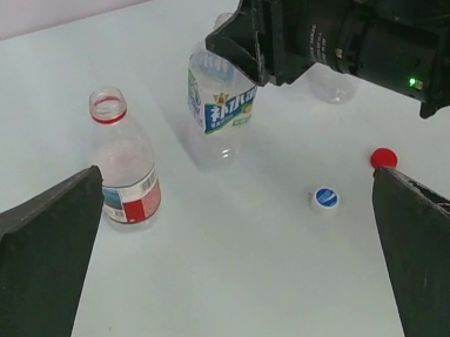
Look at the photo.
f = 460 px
the uncapped red-labelled bottle at 123,175 ahead of fingertips along the gripper's pointing direction (meters): 0.150
the white-and-blue-labelled bottle at 223,108 left-right relation to gripper: left
range to the blue cap at 327,197 from gripper tips (meters): 0.393
the white-and-blue-labelled bottle at 223,108 forward separation from the gripper tips along the tool axis (meters): 0.216
